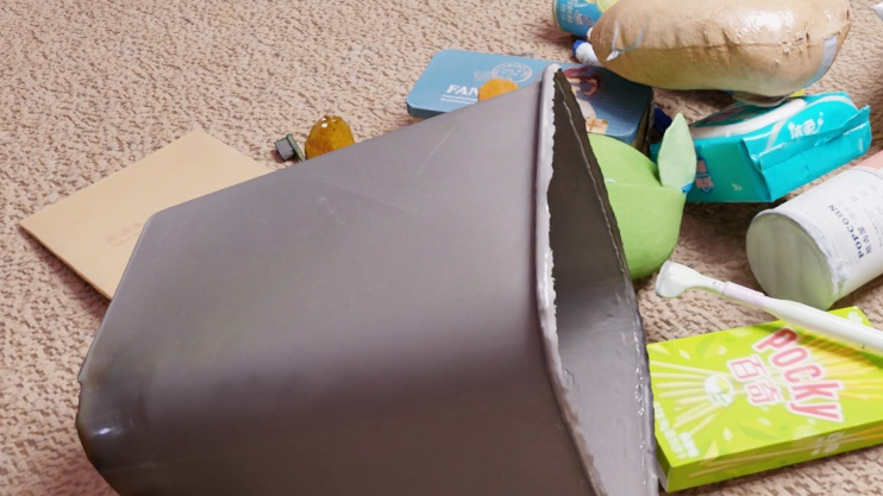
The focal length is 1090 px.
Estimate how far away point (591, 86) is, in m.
0.767
